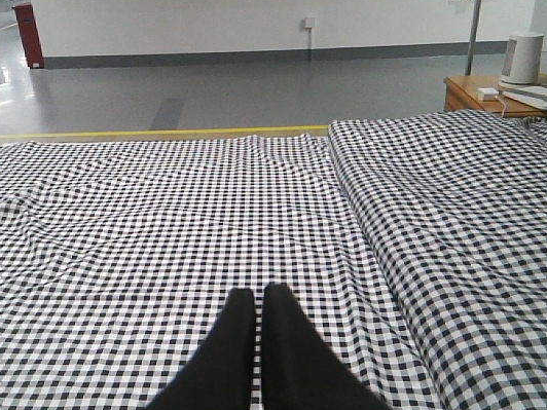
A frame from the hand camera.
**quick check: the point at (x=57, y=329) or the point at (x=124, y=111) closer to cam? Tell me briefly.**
The point at (x=57, y=329) is closest.

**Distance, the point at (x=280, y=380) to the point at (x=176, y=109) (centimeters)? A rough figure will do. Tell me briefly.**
351 centimeters

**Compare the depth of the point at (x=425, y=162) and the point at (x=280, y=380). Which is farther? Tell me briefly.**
That would be the point at (x=425, y=162).

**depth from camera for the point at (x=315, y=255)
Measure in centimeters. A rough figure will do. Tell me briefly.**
About 95 centimeters.

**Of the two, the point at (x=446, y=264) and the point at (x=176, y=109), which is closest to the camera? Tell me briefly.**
The point at (x=446, y=264) is the nearer one.

